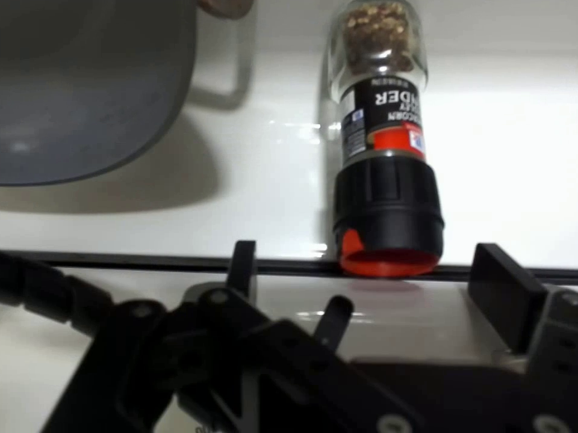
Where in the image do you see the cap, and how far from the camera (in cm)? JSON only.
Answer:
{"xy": [388, 205], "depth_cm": 15.4}

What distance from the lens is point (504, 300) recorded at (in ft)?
0.454

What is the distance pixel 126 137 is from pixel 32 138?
0.150 feet

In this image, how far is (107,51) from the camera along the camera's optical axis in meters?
0.148

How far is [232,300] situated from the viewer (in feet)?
0.379

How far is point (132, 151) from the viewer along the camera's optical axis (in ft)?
0.493

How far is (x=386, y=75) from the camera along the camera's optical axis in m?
0.181

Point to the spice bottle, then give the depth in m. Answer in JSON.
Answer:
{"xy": [385, 151], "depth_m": 0.165}

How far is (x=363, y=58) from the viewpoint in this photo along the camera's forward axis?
0.189 m

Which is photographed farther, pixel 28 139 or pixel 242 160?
pixel 242 160

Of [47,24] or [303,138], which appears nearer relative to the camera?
[47,24]

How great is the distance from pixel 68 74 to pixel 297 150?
0.117 metres

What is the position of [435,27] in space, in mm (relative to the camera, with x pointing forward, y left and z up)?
(217, -71, 92)

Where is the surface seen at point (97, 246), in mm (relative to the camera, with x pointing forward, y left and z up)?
(236, 103, -16)

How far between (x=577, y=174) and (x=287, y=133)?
0.158m

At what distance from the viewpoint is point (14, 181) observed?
0.172 meters

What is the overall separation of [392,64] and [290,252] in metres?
0.104

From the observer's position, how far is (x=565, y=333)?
0.097m

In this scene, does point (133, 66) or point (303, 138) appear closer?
point (133, 66)
